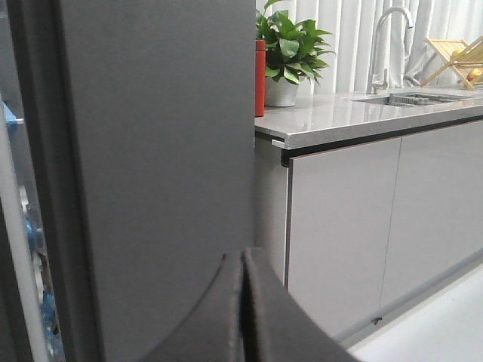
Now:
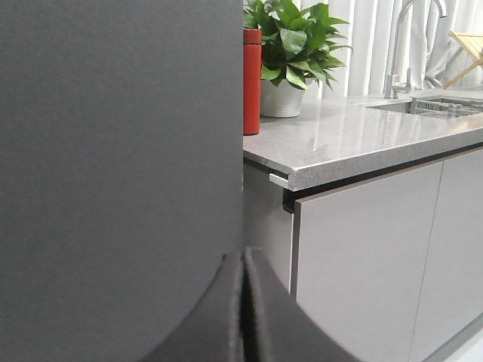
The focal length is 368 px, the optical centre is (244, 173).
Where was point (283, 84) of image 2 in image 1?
[281, 80]
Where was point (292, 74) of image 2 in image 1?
[288, 72]
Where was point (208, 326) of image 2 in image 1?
on the gripper
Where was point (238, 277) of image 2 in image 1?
on the gripper
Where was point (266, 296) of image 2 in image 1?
on the gripper
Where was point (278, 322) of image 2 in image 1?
on the gripper
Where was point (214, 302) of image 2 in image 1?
on the gripper
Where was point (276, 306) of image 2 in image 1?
on the gripper
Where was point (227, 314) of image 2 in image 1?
on the gripper
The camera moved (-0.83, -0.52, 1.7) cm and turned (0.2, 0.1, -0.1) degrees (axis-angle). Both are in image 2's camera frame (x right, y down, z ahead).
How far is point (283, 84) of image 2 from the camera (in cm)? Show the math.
In image 1: (281, 80)
Lens distortion: small
Corrected for the turn = (281, 80) rotated by (-0.2, -0.1, 0.1) degrees = (280, 81)
Parallax in x = 280 − 283 = -3 px, too small to triangulate
Depth by eye ≈ 106.9 cm
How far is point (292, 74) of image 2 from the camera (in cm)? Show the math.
In image 1: (288, 72)
Lens distortion: small
Corrected for the turn = (288, 72) rotated by (-0.2, -0.1, 0.1) degrees = (287, 73)
Parallax in x = 287 − 292 = -5 px, too small to triangulate
Depth by eye ≈ 99.4 cm
